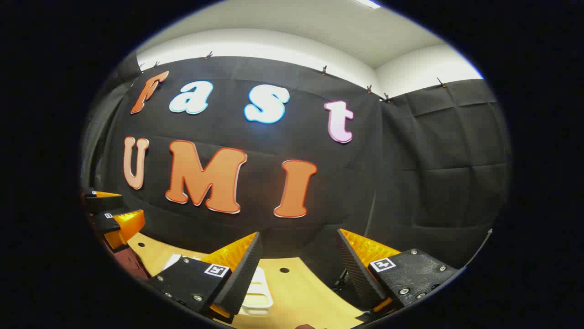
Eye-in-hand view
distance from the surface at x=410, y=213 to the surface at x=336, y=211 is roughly 40.3 centimetres
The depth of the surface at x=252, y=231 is 55.8 centimetres.
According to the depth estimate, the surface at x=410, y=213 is 53.0 centimetres from the camera.
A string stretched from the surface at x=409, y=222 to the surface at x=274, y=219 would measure 67.4 centimetres.
